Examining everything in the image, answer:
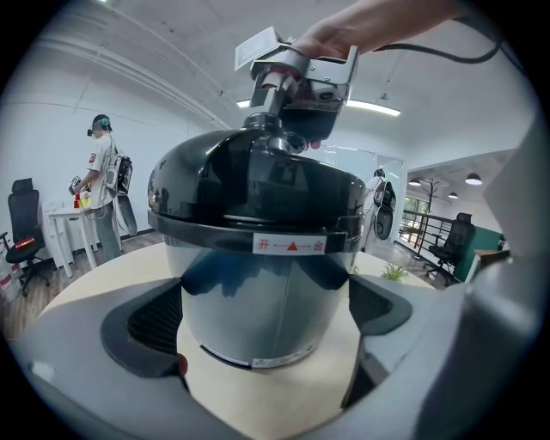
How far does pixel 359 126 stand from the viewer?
282.9 centimetres

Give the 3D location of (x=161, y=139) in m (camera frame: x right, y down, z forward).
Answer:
(-2.359, -1.695, 2.022)

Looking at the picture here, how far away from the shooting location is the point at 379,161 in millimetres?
2880

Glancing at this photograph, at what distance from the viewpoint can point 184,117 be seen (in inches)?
92.85

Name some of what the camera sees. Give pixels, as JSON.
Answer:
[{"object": "cooker", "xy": [265, 284]}]

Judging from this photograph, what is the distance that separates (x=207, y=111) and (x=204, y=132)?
866 millimetres

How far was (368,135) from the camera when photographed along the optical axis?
9.240 ft

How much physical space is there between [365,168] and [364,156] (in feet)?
1.063

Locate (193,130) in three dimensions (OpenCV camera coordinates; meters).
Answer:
(-2.082, -2.359, 2.757)

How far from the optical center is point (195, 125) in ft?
9.066

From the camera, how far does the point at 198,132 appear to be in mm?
2912

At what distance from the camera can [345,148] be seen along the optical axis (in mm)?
3097

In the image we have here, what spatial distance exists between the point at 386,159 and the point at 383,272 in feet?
13.918

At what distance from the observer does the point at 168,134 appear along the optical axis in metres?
2.140
